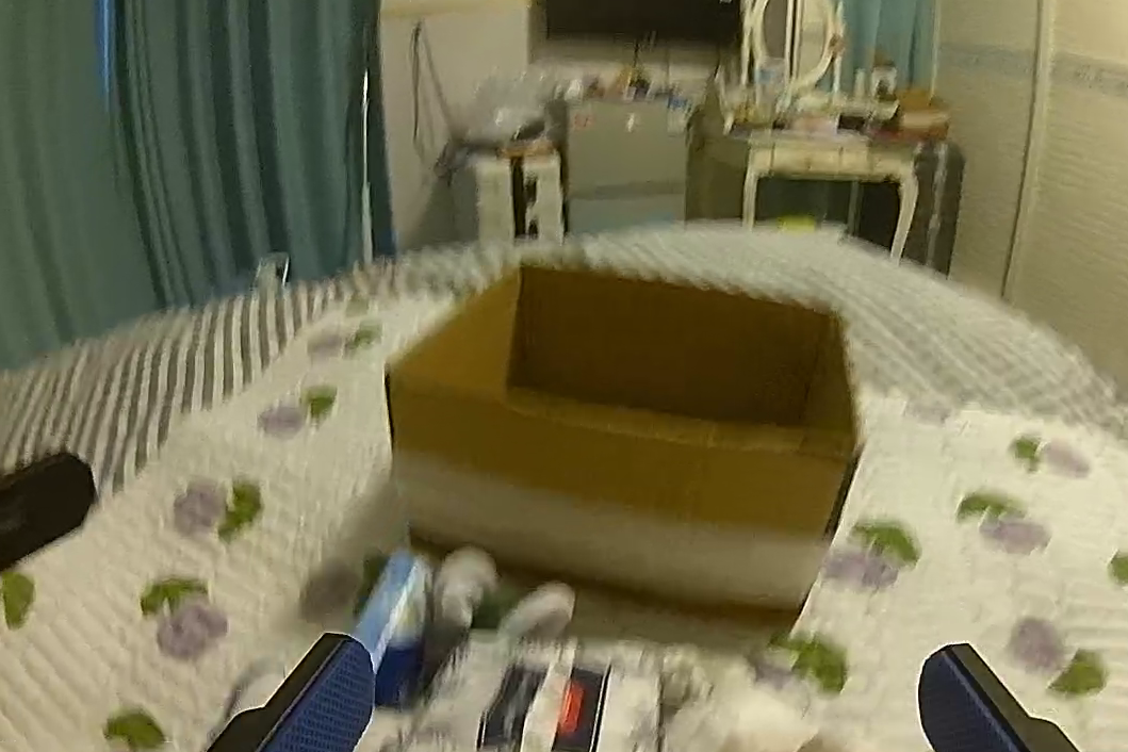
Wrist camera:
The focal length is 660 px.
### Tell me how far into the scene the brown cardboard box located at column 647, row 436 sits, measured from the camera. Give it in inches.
~10.6 in

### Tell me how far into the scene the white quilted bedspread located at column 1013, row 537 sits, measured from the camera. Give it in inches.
~14.5 in

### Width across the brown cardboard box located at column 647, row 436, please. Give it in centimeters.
~20.9 cm

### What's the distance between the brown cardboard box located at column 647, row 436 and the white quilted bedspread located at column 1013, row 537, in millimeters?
~260 mm

